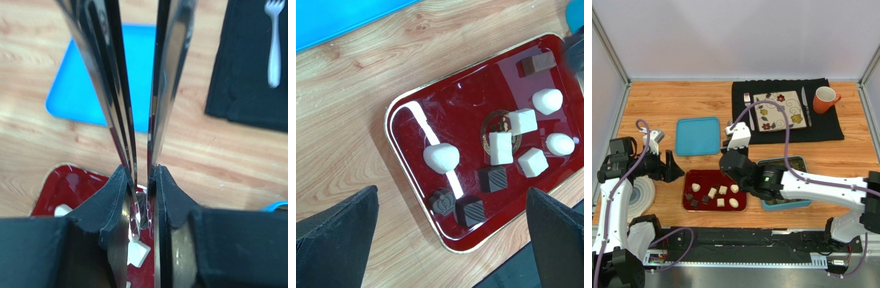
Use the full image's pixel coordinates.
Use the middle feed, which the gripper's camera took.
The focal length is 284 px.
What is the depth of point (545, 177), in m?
0.345
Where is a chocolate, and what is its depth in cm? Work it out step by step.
Location: (501, 149)
Edges: (500, 131), (501, 164)
Size in the image = √((501 - 500)² + (164 - 131)²) = 33 px
Actual size ≈ 3.5 cm
Distance from the camera = focal length · actual size / size in the image = 284 · 3.5 / 33 = 30.1 cm
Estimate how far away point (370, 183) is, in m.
0.262
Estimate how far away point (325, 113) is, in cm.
24.3
